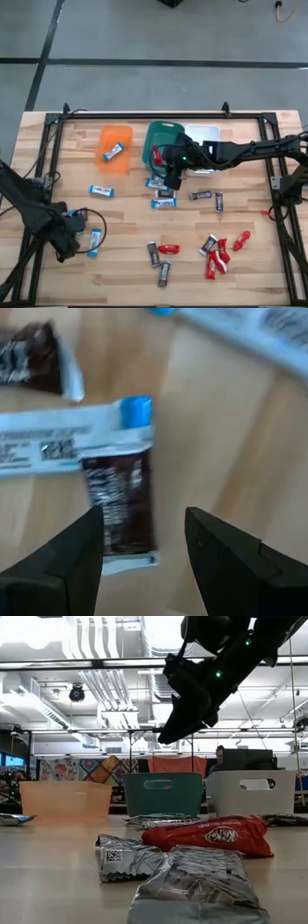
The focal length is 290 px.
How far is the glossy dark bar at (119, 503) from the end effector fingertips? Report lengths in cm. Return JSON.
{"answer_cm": 2.7}

